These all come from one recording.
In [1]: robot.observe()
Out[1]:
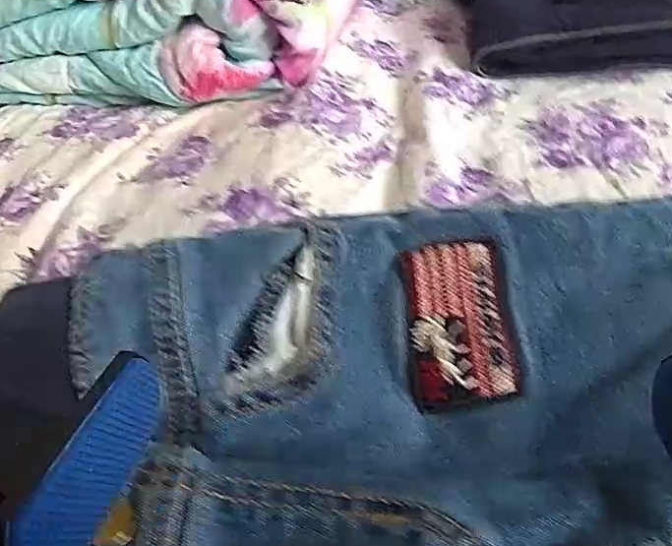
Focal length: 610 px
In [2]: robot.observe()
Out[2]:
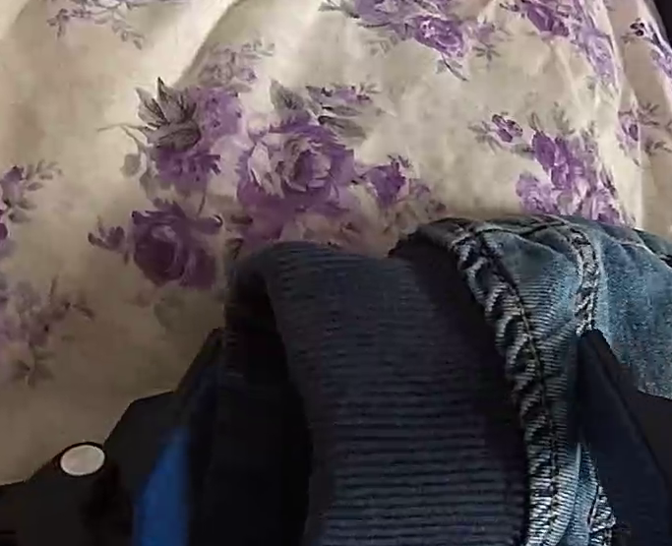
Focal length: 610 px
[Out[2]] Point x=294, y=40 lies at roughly 15.6 centimeters from the camera.
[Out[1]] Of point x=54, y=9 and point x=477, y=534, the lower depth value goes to point x=477, y=534.
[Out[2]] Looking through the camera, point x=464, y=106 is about 16.6 centimeters away.
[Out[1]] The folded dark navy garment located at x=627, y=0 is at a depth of 36.7 centimeters.
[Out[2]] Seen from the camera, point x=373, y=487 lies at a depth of 9.2 centimeters.
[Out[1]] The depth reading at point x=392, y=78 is 36.9 centimeters.
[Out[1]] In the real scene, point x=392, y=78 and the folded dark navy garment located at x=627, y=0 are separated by 18.7 centimeters, point to point.
